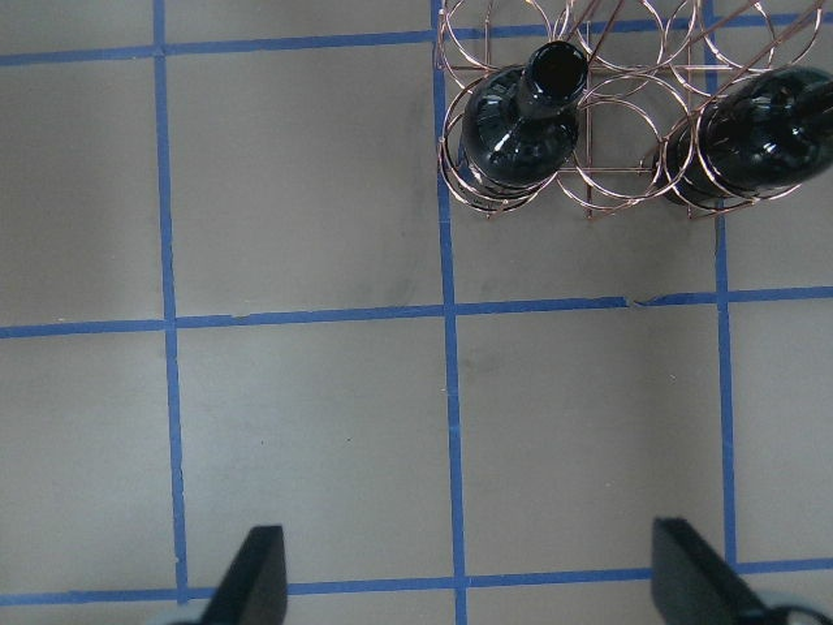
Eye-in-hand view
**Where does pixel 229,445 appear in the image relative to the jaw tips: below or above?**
Pixel 229,445 appears above the jaw tips in the image.

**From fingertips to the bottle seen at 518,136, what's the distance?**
Measured at the fingertips, my distance to the bottle seen at 518,136 is 240 mm.

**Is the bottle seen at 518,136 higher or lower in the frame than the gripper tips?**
In the frame, the bottle seen at 518,136 appears higher than the gripper tips.

